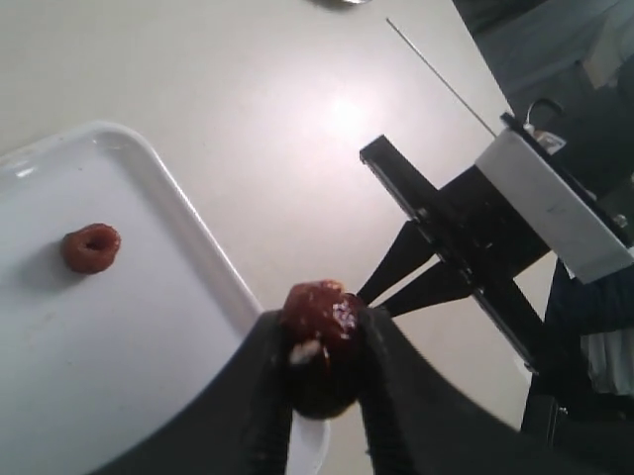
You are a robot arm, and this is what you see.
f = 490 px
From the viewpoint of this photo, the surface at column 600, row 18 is 183 centimetres away.
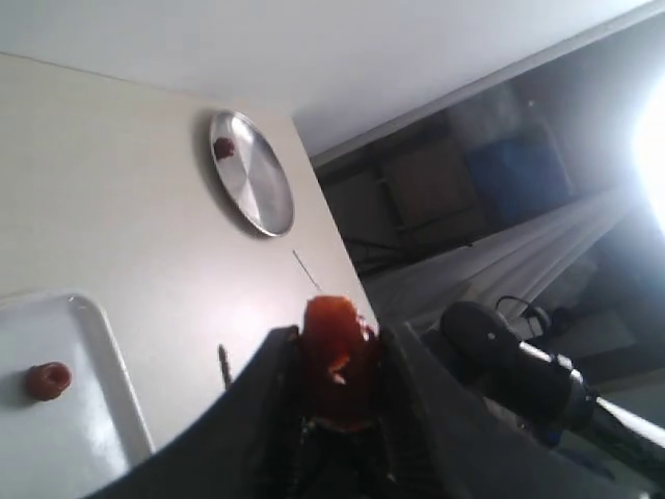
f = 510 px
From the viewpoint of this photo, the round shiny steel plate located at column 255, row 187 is 76 centimetres away.
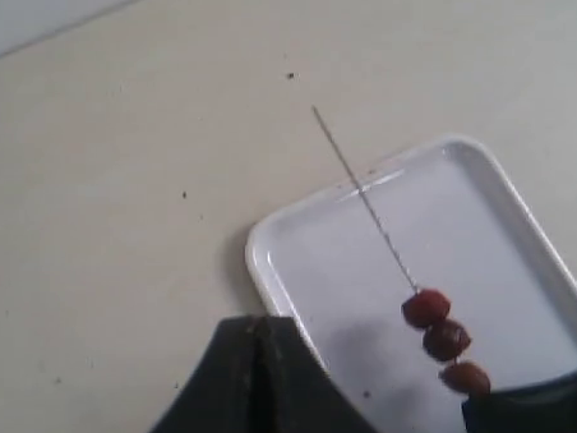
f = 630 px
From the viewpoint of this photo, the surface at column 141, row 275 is 41 centimetres away.
